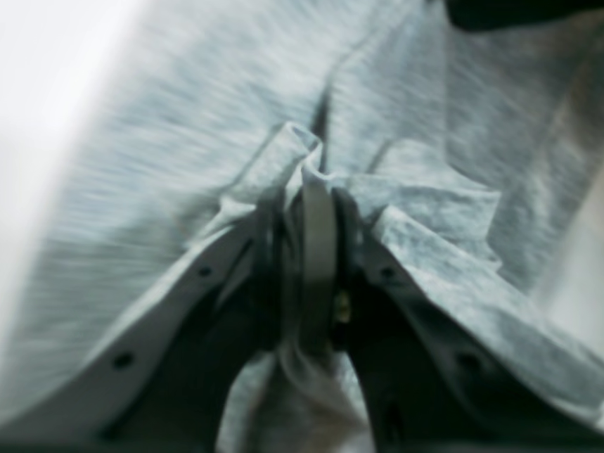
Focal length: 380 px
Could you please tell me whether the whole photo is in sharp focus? No, parts of it are blurry, including the left side and the dark parts near the bottom.
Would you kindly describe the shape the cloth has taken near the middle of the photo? Bunched up into folds
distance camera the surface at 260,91 ~0.127 m
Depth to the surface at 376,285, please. ~0.078 m
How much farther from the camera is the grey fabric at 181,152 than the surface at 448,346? ~0.060 m
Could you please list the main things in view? Grey fabric, dark gripper fingers, a pale surface and a dark object at the top right
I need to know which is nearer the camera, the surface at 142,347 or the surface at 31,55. the surface at 142,347
